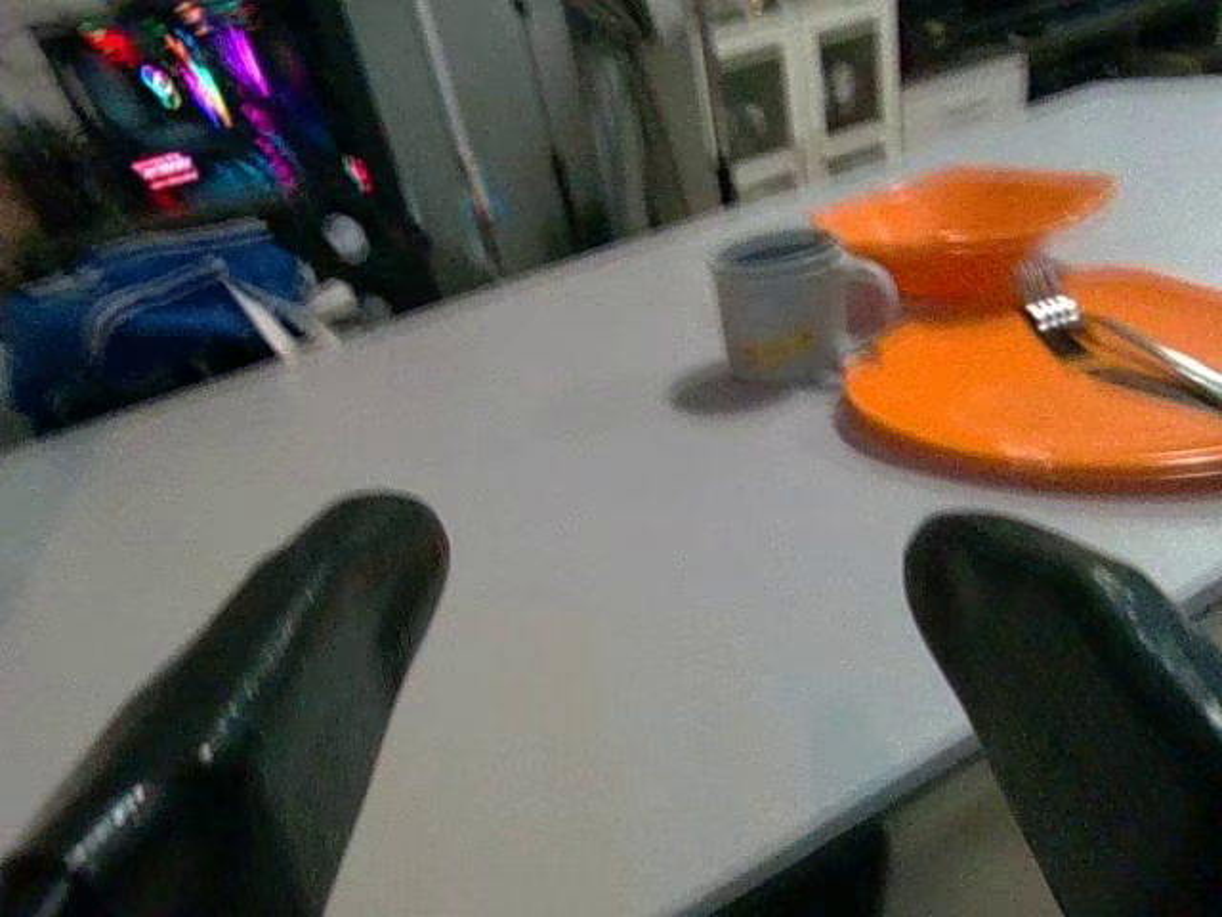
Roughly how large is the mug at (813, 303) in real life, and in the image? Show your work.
Real size ≈ 9.9 cm
Edge pixels: (723, 320), (896, 289)
Apparent size = √((896 - 723)² + (320 - 289)²) = 176 px
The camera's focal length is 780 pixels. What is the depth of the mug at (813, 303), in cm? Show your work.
Distance from the camera = focal length × real size / apparent size = 780 × 9.9 / 176 = 43.9 cm
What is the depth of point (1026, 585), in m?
0.078
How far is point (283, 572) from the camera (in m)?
0.074
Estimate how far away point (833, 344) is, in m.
0.464
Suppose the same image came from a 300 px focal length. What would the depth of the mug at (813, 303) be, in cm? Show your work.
Distance from the camera = focal length × real size / apparent size = 300 × 9.9 / 176 = 16.9 cm
